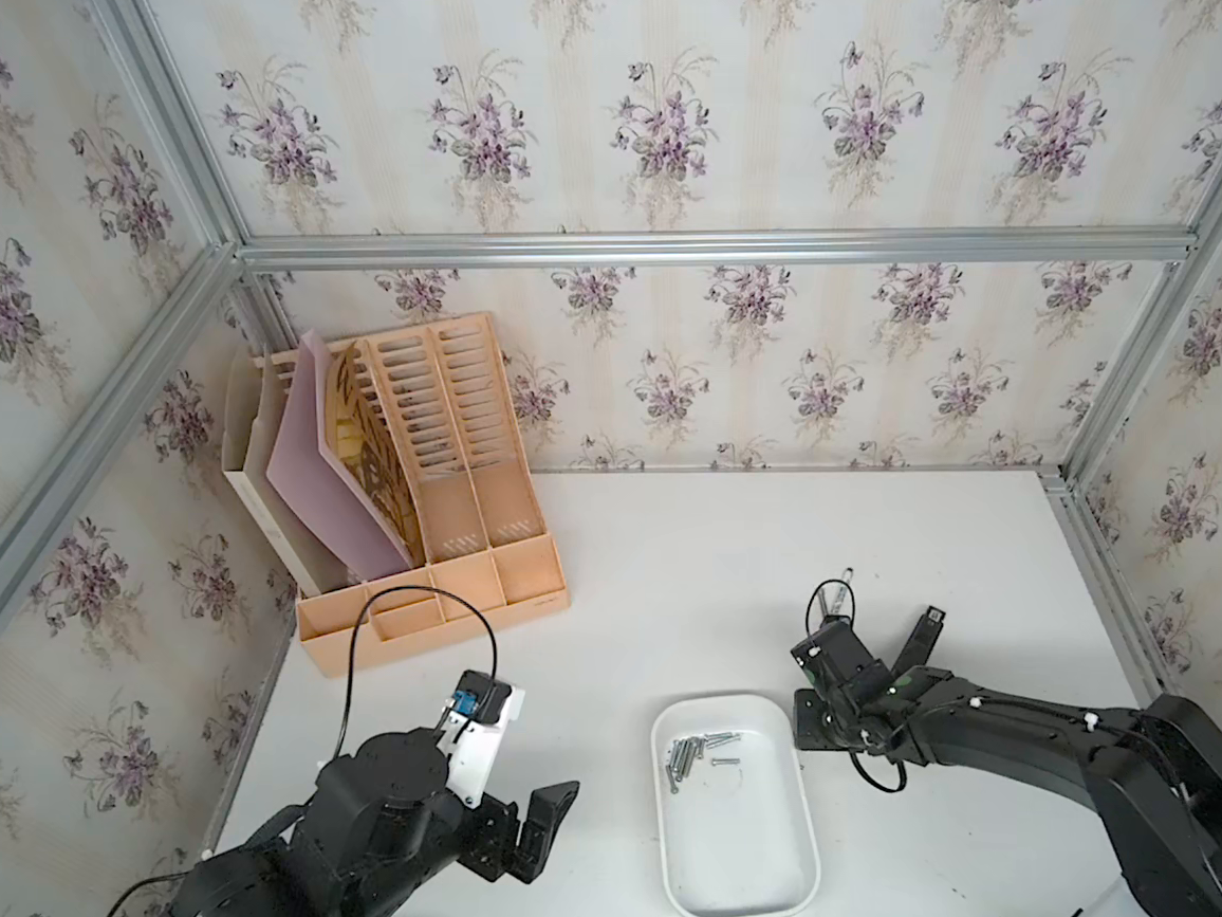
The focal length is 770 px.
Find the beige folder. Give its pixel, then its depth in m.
(257, 388), 0.886 m
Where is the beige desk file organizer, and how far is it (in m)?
(430, 415), 1.112 m
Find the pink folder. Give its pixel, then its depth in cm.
(295, 459), 83.9 cm
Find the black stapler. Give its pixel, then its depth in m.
(930, 624), 1.012 m
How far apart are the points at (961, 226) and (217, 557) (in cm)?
102.4
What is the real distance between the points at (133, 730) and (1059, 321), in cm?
124.7
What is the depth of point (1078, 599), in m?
1.083
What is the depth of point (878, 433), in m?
1.227
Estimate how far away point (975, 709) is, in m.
0.607
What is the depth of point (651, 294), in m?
1.050
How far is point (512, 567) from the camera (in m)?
1.038
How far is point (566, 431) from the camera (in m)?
1.218
